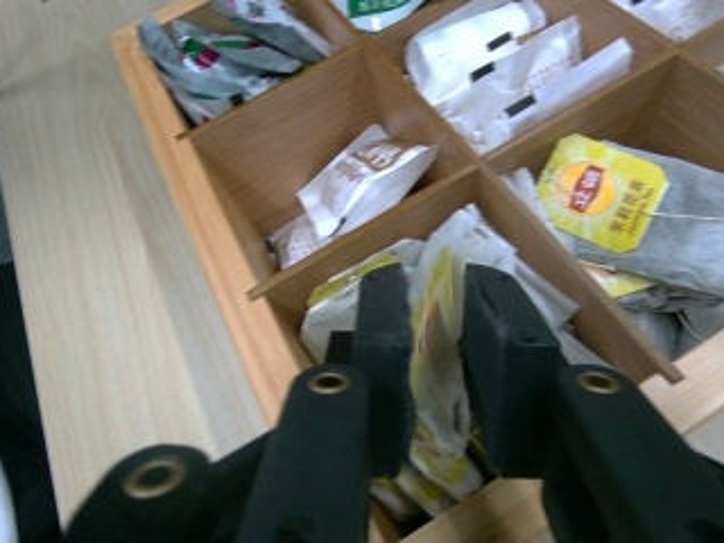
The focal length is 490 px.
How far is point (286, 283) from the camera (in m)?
0.129
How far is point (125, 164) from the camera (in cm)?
27.2
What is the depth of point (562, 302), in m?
0.122
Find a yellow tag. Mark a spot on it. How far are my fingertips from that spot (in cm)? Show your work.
Where the fingertips would meet: pixel (429, 299), depth ≈ 11.2 cm
Yellow tag: pixel (602, 186), depth ≈ 13.8 cm
Ahead = object depth - fingertip depth = 13.8 - 11.2 = 2.6 cm
Right of the fingertips ≈ 5.1 cm
Down from the fingertips ≈ -3.0 cm
Distance = √(ahead² + right² + down²) = √(2.6² + 5.1² + (-3.0)²) = 6.5 cm
